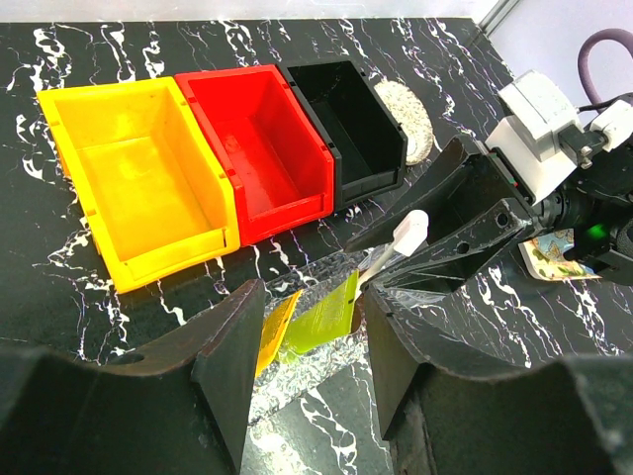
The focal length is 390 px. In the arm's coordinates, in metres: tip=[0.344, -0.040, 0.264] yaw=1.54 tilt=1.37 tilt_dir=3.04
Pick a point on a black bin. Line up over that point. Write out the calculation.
Black bin: pixel (357, 126)
Spot straight below the gripper: (217, 381)
Error right in the image ≈ 0.141 m
Error up in the image ≈ 0.339 m
Image right, in the arm's axes = (cos(yaw), sin(yaw)) = (cos(1.54), sin(1.54)) = (0.031, 1.000)
Image up, in the arm's axes = (-sin(yaw), cos(yaw)) = (-1.000, 0.031)
Move = error right × image right + error up × image up = 0.141 × (0.031, 1.000) + 0.339 × (-1.000, 0.031) = (-0.335, 0.152) m
Target = tip + move = (0.344, -0.040) + (-0.335, 0.152) = (0.009, 0.112) m
Length of the move = √((-0.335)² + 0.152²) = 0.368 m
Lined up before moving (within 0.02 m)? 0.368 ≥ 0.02, so no
